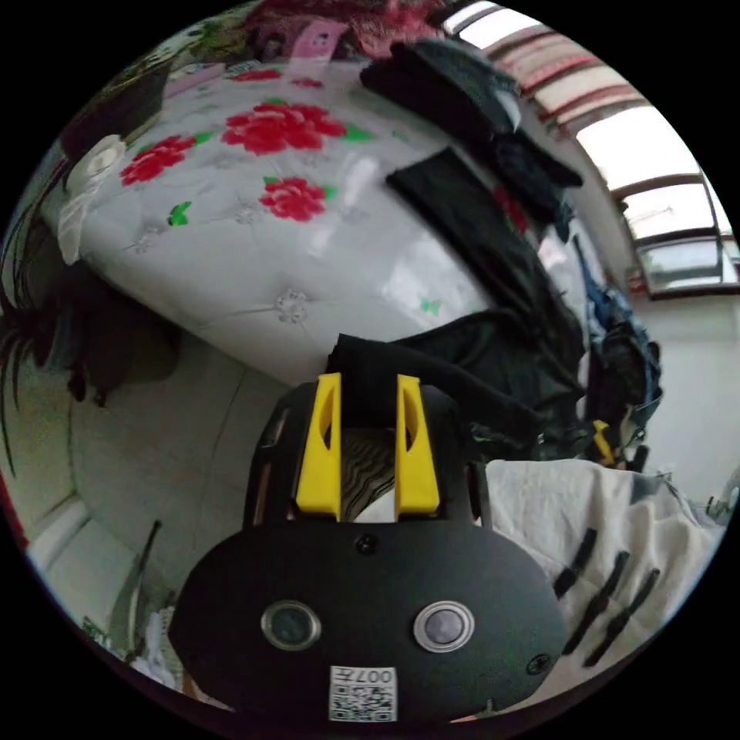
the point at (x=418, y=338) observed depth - 24 centimeters
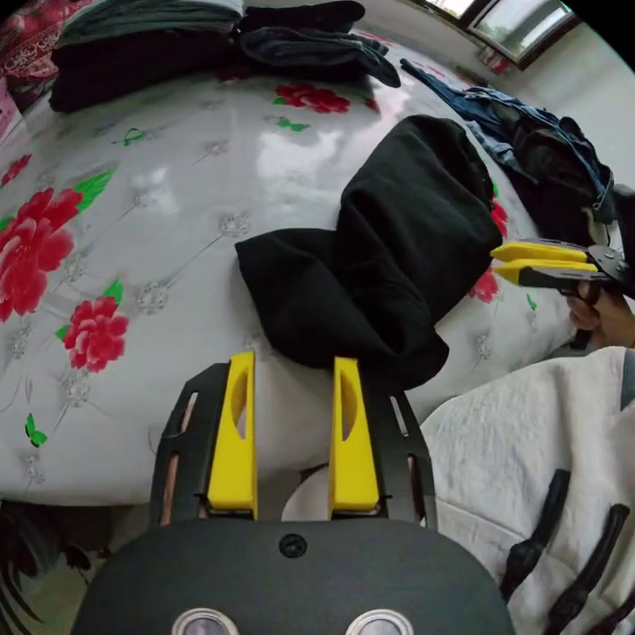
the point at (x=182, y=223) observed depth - 23 centimeters
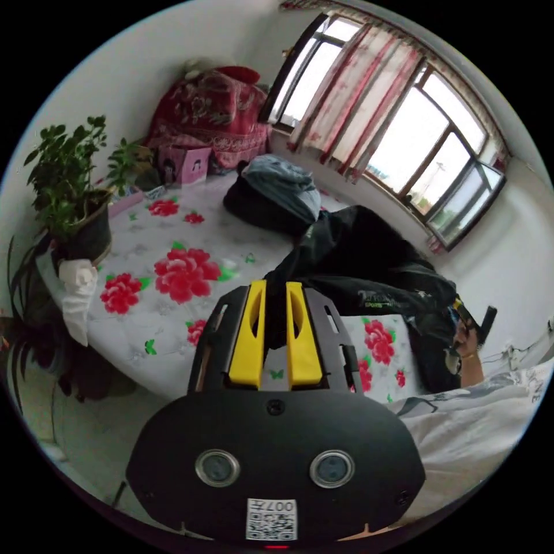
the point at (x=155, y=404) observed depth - 23 centimeters
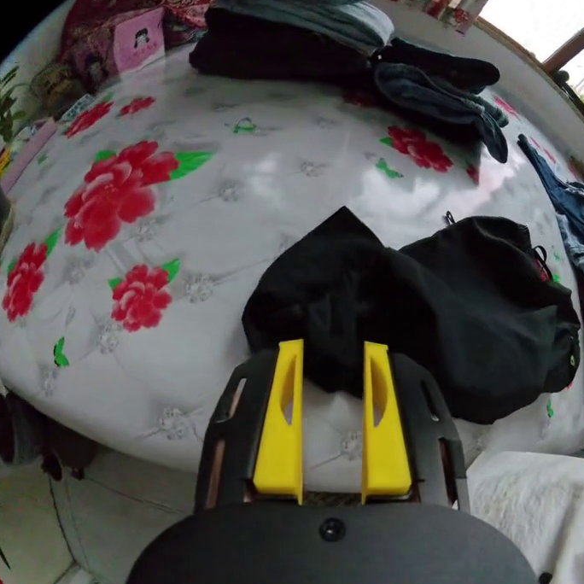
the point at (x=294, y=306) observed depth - 23 centimeters
